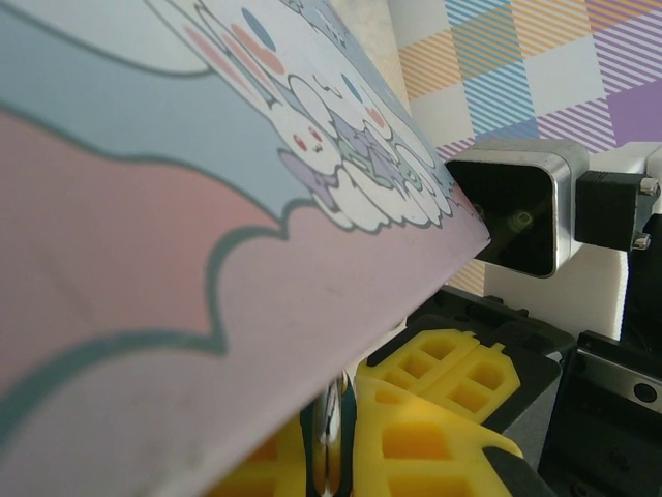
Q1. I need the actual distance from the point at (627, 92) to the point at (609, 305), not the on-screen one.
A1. 56.6 centimetres.

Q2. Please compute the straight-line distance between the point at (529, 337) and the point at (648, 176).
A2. 5.9 centimetres.

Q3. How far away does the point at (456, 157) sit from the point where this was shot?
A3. 14.4 centimetres.

